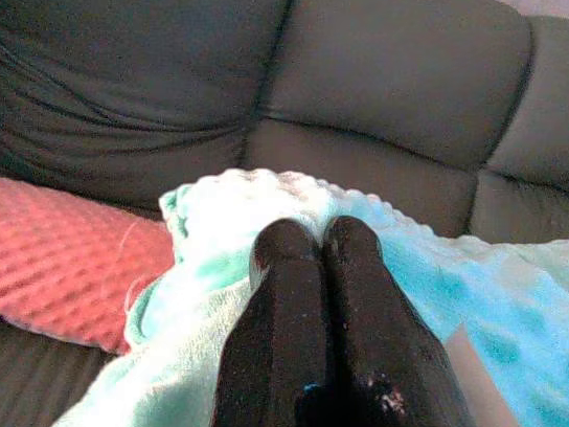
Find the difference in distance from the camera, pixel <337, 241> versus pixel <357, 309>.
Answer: It's 0.026 m farther away.
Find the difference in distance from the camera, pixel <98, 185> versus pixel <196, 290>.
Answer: It's 0.664 m farther away.
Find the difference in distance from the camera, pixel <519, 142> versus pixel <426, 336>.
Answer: It's 0.860 m farther away.
